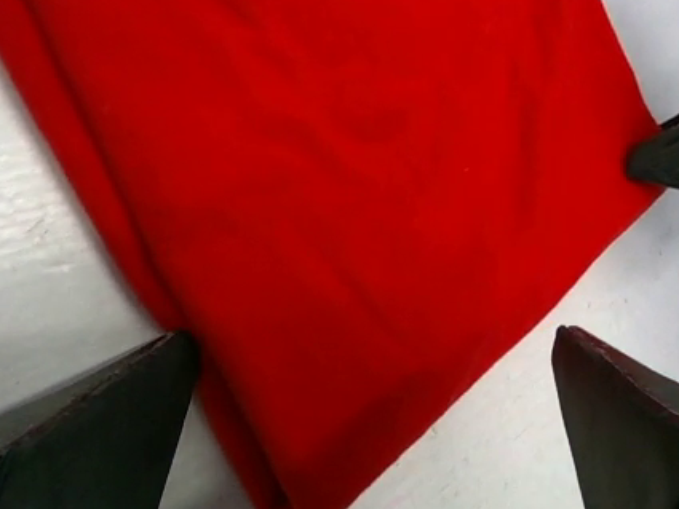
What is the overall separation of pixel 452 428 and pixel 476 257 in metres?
0.057

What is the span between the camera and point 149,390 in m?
0.128

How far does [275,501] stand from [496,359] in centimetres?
8.9

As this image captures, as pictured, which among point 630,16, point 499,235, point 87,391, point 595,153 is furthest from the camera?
point 630,16

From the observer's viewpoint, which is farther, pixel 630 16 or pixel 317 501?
pixel 630 16

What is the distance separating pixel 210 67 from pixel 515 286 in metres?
0.126

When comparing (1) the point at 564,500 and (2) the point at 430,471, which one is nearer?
(2) the point at 430,471

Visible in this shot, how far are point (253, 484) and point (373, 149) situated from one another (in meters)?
0.100

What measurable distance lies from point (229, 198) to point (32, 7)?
58mm

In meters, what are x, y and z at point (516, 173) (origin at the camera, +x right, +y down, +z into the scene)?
(0.066, -0.030, 0.227)

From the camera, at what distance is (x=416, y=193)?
0.651ft

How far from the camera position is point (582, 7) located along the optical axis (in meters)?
0.260

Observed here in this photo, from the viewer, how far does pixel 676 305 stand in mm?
305

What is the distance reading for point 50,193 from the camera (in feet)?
0.467

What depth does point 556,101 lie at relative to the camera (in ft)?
0.800

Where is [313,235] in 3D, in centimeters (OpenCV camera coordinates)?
(-0.7, -0.5, 17.4)

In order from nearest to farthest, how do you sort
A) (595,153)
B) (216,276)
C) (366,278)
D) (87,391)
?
(87,391) < (216,276) < (366,278) < (595,153)

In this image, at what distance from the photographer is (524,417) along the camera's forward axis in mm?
226

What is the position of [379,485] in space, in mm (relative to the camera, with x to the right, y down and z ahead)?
(12, 68, 185)

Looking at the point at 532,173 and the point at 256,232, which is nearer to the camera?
the point at 256,232

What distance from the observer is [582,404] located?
0.405 ft

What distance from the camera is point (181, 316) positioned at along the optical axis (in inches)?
5.98

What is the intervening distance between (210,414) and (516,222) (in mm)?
128
